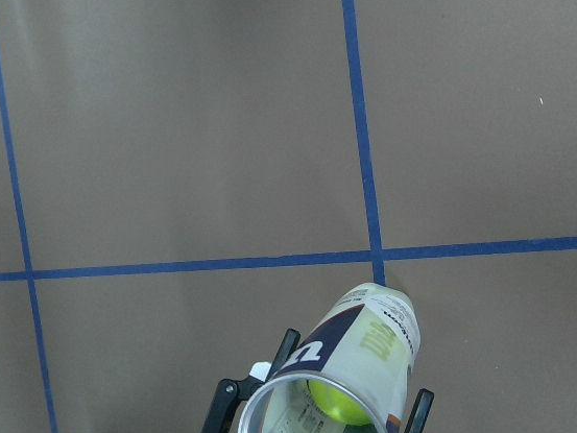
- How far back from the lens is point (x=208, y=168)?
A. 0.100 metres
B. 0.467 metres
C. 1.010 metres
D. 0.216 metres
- B
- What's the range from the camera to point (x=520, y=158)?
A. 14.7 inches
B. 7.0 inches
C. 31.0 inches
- A
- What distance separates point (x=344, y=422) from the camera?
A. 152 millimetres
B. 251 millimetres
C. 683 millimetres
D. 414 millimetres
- B
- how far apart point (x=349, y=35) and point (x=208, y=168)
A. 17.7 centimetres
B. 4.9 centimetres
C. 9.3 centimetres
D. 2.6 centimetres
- A
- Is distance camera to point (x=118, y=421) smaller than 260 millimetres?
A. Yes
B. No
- B
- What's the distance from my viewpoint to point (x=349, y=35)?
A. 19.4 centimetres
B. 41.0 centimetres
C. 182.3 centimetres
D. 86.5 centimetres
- B
